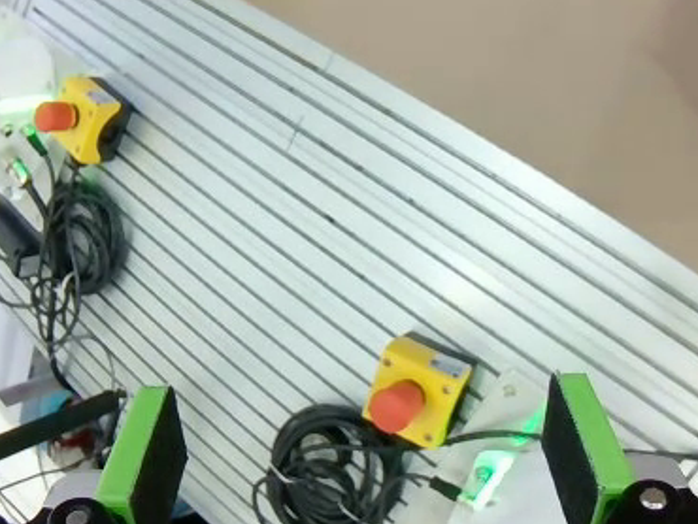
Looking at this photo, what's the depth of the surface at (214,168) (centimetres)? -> Roughly 72.1 cm from the viewpoint.
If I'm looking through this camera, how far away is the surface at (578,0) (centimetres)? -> It's 38.8 cm away.
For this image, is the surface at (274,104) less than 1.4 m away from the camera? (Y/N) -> Y
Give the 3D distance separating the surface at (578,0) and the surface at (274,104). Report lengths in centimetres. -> approx 35.6 cm
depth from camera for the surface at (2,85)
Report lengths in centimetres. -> About 74.6 cm from the camera.
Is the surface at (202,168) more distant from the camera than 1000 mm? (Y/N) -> N
